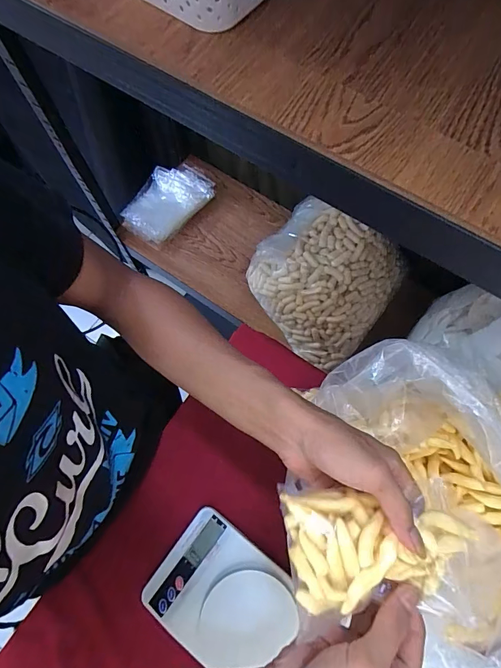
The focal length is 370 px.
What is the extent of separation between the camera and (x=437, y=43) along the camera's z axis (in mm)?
364

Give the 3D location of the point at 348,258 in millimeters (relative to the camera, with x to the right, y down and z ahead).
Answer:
(162, -126, 623)

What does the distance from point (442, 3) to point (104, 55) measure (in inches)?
13.46

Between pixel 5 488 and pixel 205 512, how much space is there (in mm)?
293

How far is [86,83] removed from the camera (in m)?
0.831

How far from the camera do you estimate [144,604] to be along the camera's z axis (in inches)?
17.43

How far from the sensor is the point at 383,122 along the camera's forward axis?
316 mm

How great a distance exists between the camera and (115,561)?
46.2 centimetres

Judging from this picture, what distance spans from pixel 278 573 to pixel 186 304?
1.087 ft

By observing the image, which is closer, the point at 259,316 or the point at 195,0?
the point at 195,0

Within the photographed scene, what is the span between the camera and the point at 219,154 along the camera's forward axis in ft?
2.903

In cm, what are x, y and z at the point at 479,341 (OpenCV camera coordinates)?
(31.5, 1.1, 51.6)

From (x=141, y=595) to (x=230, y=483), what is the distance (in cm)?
16.2

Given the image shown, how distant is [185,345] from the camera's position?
1.123ft

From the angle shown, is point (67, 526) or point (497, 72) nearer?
point (67, 526)

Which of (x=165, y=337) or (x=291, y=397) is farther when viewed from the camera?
(x=165, y=337)

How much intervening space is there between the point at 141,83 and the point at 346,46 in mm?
203

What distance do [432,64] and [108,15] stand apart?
12.61 inches

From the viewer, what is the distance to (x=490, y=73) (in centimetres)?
34.9

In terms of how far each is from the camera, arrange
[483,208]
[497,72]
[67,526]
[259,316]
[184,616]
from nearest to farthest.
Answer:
[483,208] < [67,526] < [497,72] < [184,616] < [259,316]

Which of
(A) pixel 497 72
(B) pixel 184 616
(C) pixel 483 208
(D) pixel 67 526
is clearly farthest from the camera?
(B) pixel 184 616

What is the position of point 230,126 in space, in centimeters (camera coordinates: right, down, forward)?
(-1.8, -19.2, 34.7)

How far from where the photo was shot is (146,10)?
14.65 inches
